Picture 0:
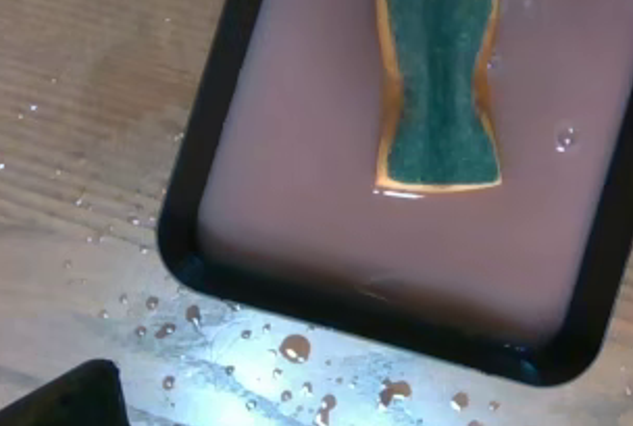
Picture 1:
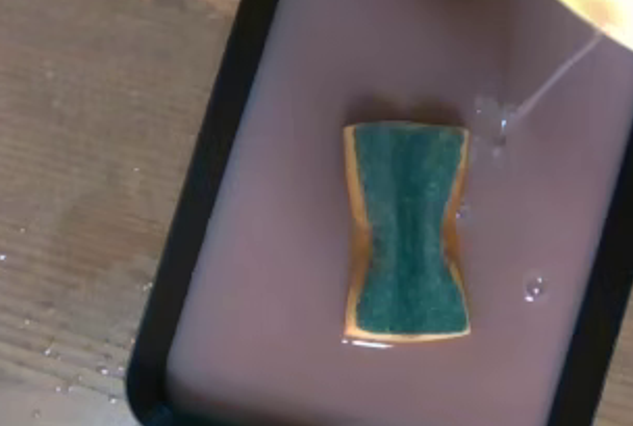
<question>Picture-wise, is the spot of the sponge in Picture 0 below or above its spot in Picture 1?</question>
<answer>above</answer>
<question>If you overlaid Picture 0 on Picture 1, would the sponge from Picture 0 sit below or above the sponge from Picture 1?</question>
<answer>above</answer>
